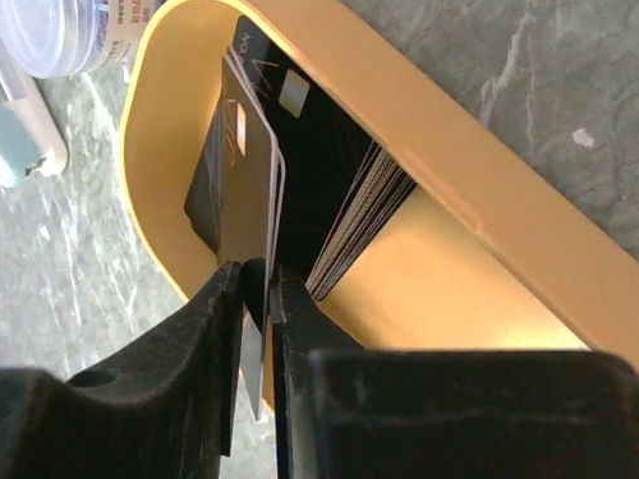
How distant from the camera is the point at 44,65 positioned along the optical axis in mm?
180

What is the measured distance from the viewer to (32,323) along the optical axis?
466 millimetres

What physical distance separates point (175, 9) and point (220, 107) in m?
0.032

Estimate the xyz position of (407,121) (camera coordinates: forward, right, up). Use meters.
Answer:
(0.125, 0.019, 0.027)

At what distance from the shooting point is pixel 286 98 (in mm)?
146

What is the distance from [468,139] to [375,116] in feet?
0.090

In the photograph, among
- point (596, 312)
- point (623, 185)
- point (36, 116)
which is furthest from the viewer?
point (36, 116)

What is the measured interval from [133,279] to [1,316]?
1.001 ft

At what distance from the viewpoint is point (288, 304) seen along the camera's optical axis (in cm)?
11.2

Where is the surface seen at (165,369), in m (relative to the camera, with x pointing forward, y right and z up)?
(0.080, -0.022, -0.019)

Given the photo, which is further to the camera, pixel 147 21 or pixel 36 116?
pixel 36 116

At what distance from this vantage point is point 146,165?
186 millimetres

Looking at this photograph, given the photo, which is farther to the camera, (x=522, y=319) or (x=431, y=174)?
(x=522, y=319)

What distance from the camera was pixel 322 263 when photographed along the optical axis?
5.94 inches

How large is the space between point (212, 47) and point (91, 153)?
0.516 ft

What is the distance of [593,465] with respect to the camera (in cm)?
3.2

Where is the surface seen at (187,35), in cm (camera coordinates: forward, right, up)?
(15.9, -3.9, 6.1)

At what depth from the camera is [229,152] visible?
16.4 cm

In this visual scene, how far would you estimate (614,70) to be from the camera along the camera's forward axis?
0.124 meters

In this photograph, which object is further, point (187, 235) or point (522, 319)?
point (187, 235)

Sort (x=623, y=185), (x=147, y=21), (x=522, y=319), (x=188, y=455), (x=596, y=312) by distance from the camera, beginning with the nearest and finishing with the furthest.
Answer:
(x=188, y=455) → (x=596, y=312) → (x=623, y=185) → (x=522, y=319) → (x=147, y=21)

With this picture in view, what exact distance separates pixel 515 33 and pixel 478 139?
0.088 feet

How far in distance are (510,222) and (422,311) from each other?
6.7 centimetres
